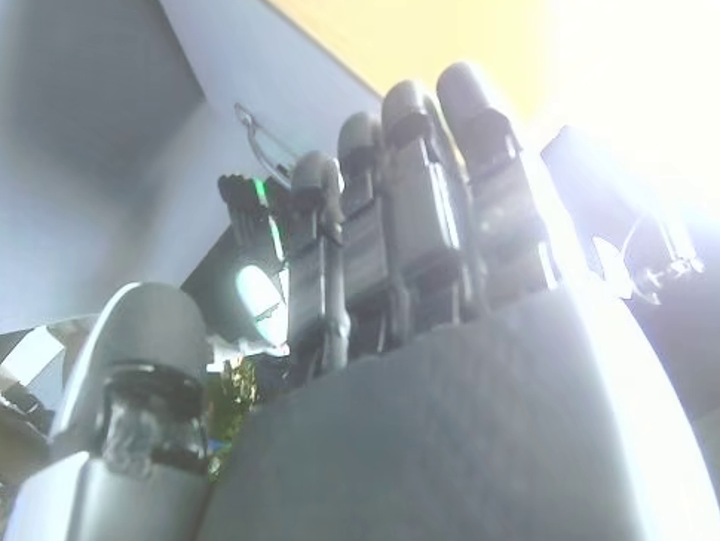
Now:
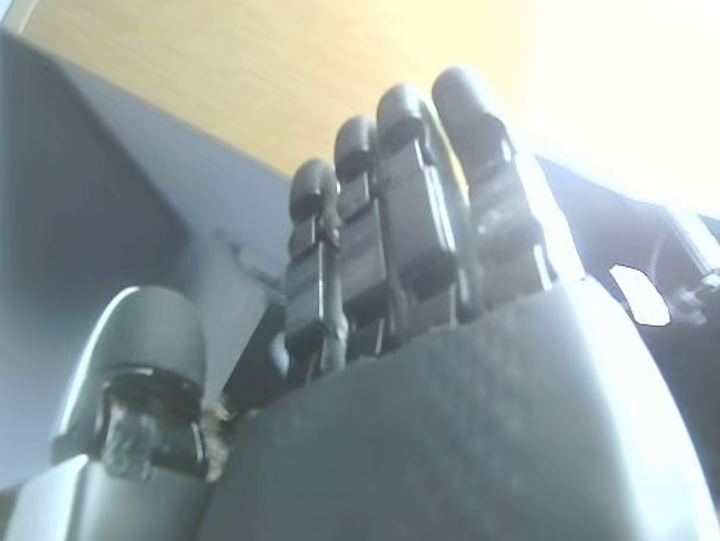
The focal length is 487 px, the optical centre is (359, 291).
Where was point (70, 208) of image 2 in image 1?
[76, 56]
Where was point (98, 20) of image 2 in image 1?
out of view
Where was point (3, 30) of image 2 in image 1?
out of view
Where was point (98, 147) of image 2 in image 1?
out of view
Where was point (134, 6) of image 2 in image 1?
out of view
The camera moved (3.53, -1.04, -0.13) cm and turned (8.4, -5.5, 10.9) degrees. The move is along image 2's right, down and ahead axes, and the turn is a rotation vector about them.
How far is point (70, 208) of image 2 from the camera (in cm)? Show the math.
Match in image 1: (76, 56)
Lens distortion: small
Corrected for the turn = (76, 56) rotated by (-8.4, 5.5, -10.9) degrees = (118, 194)
Parallax in x = 118 - 70 = 48 px
Pixels from centre = 118 - 359 = -241 px
Depth = (focal length * move right - pixels from centre * move ahead) / parallax = (487 * 3.53 - (-241) * (-0.13)) / 48 = (1719.11 - 31.33) / 48 = 1687.78 / 48 = 35.2 cm
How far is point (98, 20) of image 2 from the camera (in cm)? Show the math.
Match in image 1: out of view, so can't triangulate
Depth by eye: about 24.4 cm
